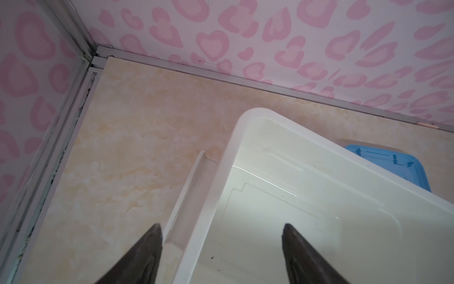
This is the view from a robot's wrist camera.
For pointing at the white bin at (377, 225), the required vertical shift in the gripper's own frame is down.
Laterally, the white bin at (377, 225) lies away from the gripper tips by 276 millimeters right.
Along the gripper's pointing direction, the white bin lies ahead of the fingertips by 122 millimeters.
